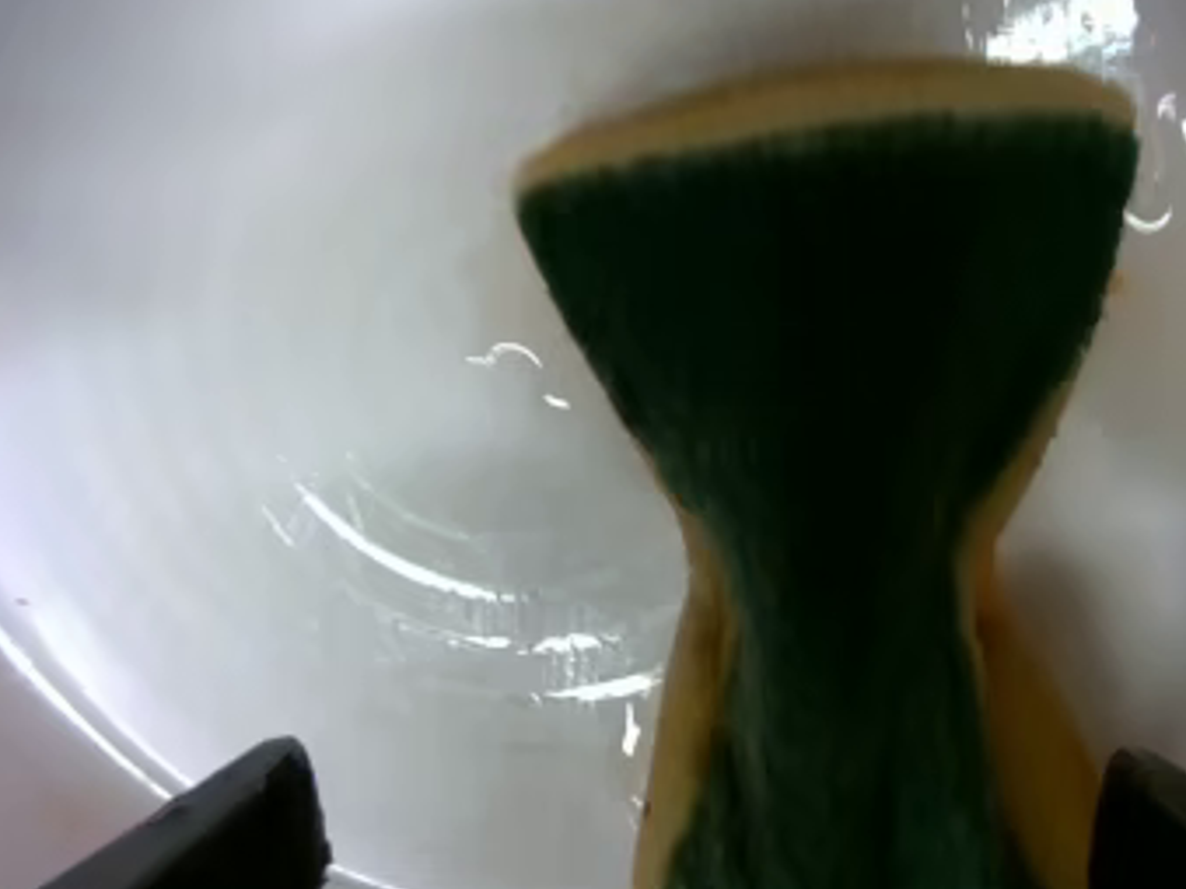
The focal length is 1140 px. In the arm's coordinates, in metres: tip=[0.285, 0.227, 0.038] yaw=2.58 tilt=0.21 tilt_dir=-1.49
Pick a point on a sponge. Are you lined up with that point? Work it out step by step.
Sponge: at (837, 537)
Spot straight below the gripper: (745, 592)
Error right in the image ≈ 0.010 m
Error up in the image ≈ 0.019 m
Image right, in the arm's axes = (cos(yaw), sin(yaw)) = (cos(2.58), sin(2.58)) = (-0.846, 0.533)
Image up, in the arm's axes = (-sin(yaw), cos(yaw)) = (-0.533, -0.846)
Move = error right * image right + error up * image up = 0.010 * (-0.846, 0.533) + 0.019 * (-0.533, -0.846) = (-0.019, -0.011) m
Target = tip + move = (0.285, 0.227) + (-0.019, -0.011) = (0.266, 0.216) m
Length of the move = sqrt((-0.019)^2 + (-0.011)^2) = 0.022 m
Lined up (within 0.02 m)? 0.022 >= 0.02, so no
